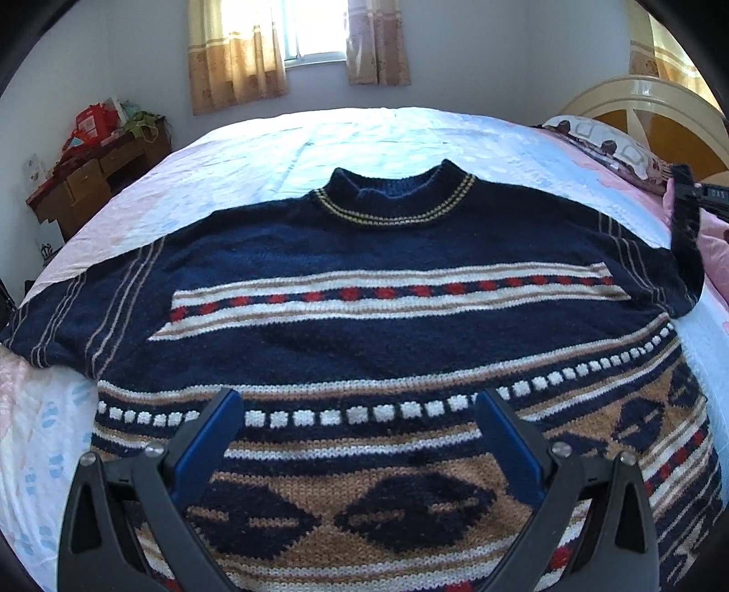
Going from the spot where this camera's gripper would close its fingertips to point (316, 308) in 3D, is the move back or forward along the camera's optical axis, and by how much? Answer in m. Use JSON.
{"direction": "forward", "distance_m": 0.045}

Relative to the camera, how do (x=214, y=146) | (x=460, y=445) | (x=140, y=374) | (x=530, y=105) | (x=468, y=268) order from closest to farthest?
(x=460, y=445)
(x=140, y=374)
(x=468, y=268)
(x=214, y=146)
(x=530, y=105)

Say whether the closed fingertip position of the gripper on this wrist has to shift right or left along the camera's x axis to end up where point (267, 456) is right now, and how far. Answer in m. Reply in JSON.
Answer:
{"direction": "left", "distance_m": 0.041}

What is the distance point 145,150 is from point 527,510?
2.39 meters

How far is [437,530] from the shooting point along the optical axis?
0.09 meters

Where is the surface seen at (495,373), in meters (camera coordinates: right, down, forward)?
(0.077, 0.034, 0.138)

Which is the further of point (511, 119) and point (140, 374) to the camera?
point (511, 119)

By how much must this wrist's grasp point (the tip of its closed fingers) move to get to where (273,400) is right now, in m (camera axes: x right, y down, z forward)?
(-0.042, 0.011, 0.002)

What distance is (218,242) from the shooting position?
23.7cm

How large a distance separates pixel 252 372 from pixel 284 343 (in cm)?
2.6

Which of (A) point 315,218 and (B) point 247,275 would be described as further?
(A) point 315,218

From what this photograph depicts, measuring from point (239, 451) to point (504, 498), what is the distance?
12.5 centimetres

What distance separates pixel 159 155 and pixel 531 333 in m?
2.44

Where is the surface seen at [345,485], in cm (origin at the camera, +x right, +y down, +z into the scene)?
(-0.5, 7.5, 10.3)

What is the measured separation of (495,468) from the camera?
102mm

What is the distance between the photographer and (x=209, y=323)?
0.554 ft

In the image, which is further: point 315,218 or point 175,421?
point 315,218

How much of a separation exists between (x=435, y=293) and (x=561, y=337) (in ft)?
0.31

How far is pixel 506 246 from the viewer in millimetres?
215

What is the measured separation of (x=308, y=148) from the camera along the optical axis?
47.3 centimetres

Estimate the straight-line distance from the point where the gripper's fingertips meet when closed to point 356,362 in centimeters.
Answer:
1.8

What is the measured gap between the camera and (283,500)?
0.10m

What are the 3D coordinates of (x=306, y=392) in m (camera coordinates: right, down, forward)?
(-0.025, 0.041, 0.136)

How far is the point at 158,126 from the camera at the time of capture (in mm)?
1379

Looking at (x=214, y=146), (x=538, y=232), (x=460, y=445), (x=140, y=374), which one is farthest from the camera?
(x=214, y=146)

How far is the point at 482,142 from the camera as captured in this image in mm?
511

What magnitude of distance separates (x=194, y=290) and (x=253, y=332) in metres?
0.08
